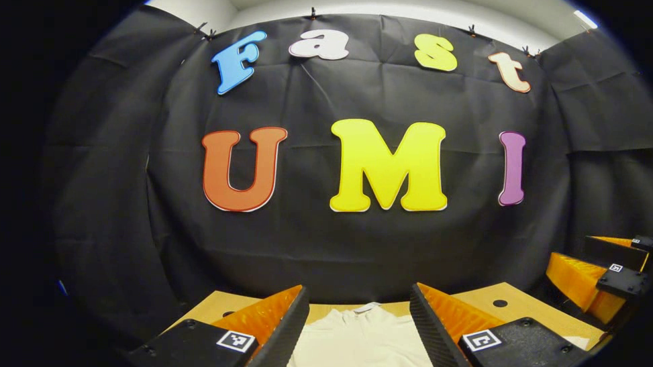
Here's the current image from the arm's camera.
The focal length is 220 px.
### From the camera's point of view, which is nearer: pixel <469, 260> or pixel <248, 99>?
Pixel <469, 260>.

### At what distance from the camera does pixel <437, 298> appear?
0.097 m from the camera.

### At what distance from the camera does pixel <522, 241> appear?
0.525 m, roughly.

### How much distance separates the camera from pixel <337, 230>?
The camera is 0.587 m from pixel <337, 230>.

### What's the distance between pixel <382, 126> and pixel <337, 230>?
0.364 m or so.

